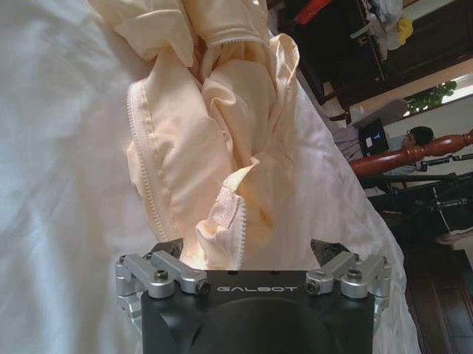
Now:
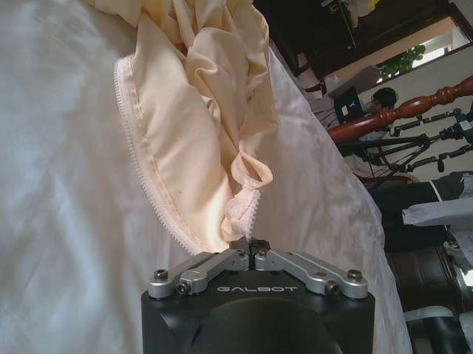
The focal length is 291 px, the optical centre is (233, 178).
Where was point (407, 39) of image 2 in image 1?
[438, 74]
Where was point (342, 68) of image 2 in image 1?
[368, 99]
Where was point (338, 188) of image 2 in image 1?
[358, 226]
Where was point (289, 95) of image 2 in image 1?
[312, 126]
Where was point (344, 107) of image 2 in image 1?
[369, 138]
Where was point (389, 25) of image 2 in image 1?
[419, 59]
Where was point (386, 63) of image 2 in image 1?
[414, 96]
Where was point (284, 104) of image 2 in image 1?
[305, 135]
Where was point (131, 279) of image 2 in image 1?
[108, 335]
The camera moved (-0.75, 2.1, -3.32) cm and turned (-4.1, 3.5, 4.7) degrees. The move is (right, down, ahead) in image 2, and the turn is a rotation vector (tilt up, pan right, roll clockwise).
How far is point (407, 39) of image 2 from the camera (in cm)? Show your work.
Same point in image 1: (438, 74)
Lens distortion: small
With the camera's turn undone = (438, 74) rotated by (4.1, -3.5, -4.7) degrees = (408, 39)
Parallax in x = 408 − 407 = 1 px, too small to triangulate
Depth by eye ≈ 451.6 cm
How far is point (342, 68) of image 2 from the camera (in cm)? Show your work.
Same point in image 1: (368, 99)
Lens distortion: small
With the camera's turn undone = (368, 99) rotated by (4.1, -3.5, -4.7) degrees = (342, 68)
Parallax in x = 342 − 342 = 0 px, too small to triangulate
Depth by eye ≈ 496.9 cm
